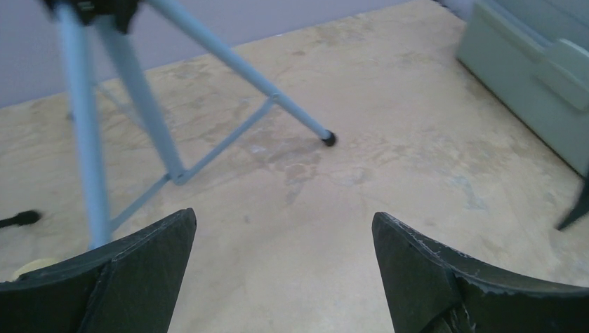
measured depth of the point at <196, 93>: 19.2in
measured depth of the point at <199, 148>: 16.8in
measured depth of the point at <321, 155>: 17.0in
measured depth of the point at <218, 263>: 13.3in
